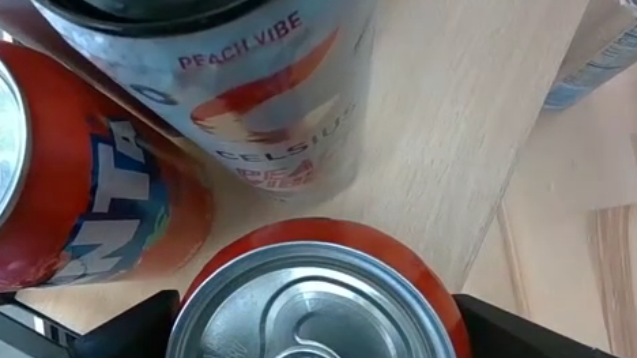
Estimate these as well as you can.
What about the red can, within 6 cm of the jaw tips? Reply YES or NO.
YES
